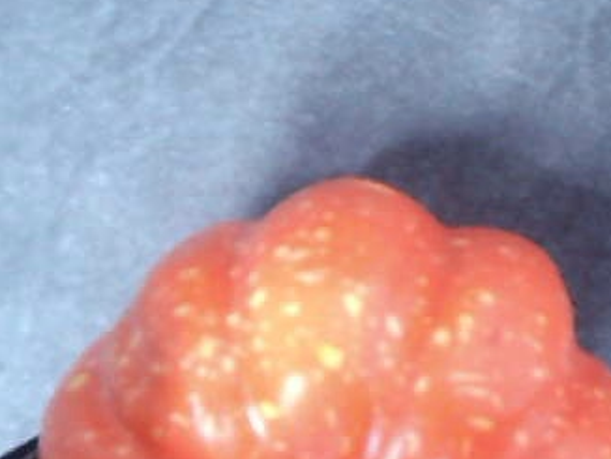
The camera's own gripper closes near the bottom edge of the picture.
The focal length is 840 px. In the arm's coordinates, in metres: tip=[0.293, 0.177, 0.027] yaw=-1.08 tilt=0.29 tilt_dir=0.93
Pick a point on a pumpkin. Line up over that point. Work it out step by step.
Pumpkin: pixel (343, 381)
Going straight down, the gripper lands at: (338, 446)
Gap right in the image ≈ 0.005 m
Gap up in the image ≈ 0.019 m
Image right, in the arm's axes = (cos(yaw), sin(yaw)) = (cos(-1.08), sin(-1.08)) = (0.471, -0.882)
Image up, in the arm's axes = (-sin(yaw), cos(yaw)) = (0.882, 0.471)
Move = gap right * image right + gap up * image up = 0.005 * (0.471, -0.882) + 0.019 * (0.882, 0.471) = (0.019, 0.005) m
Target = tip + move = (0.293, 0.177) + (0.019, 0.005) = (0.312, 0.182) m
Length of the move = sqrt(0.019^2 + 0.005^2) = 0.01965 m
Lined up before moving (within 0.02 m)? 0.01965 < 0.02, so yes
